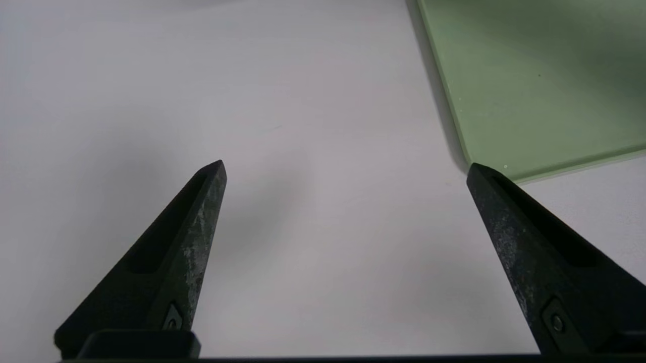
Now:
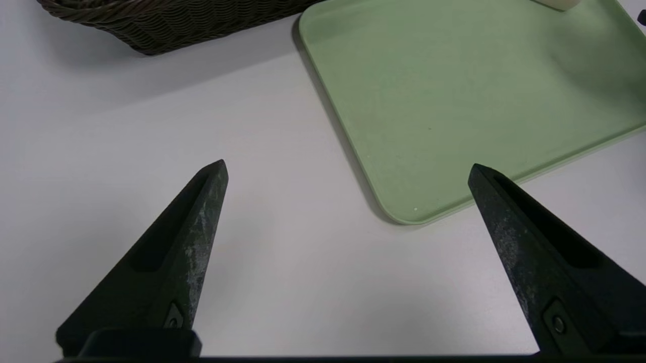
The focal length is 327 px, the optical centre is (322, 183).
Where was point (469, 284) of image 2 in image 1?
hidden
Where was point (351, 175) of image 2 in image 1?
[436, 117]
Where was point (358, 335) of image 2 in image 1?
[418, 289]
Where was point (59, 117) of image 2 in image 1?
[129, 14]
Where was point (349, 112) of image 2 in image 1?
[445, 43]
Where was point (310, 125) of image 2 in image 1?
[397, 54]
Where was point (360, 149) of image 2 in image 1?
[452, 88]
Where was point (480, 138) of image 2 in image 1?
[602, 94]
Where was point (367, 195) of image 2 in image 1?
[451, 142]
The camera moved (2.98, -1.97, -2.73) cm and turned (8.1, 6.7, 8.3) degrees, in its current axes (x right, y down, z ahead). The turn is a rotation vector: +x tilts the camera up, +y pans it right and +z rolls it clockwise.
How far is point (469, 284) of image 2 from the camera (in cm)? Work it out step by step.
Match in image 1: hidden, so can't triangulate
Depth ≈ 29.7 cm
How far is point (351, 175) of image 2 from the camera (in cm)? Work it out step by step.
Match in image 1: (436, 117)
Lens distortion: small
With the camera's turn undone = (436, 117) rotated by (-8.1, -6.7, -8.3) degrees = (386, 153)
Disparity in x = 386 − 351 = 35 px
Pixels from centre = 386 − 322 = 64 px
Depth = (focal length × move right − pixels from centre × move ahead) / disparity = (327 × 2.98 − 64 × (-2.73)) / 35 = (974.46 − (-174.72)) / 35 = 1149.18 / 35 = 32.8 cm
